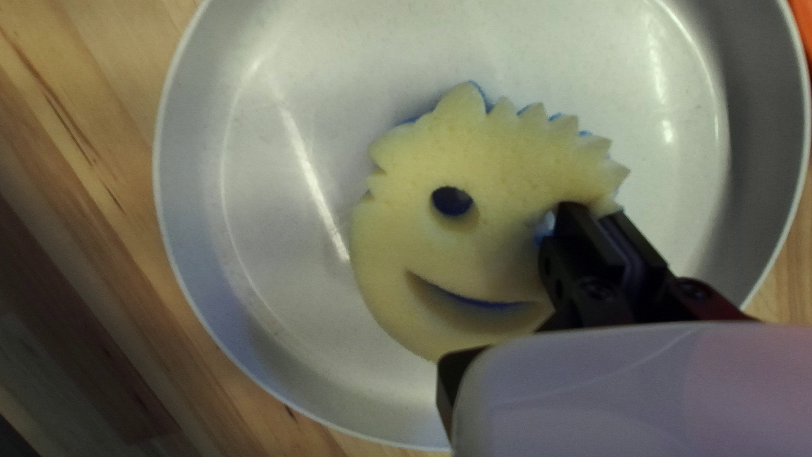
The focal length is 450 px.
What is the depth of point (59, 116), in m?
0.182
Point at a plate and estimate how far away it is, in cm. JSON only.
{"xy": [303, 73], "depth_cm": 17.5}
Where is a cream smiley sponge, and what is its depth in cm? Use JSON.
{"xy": [480, 165], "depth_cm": 14.5}
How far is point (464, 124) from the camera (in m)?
0.142
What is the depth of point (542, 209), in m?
0.147
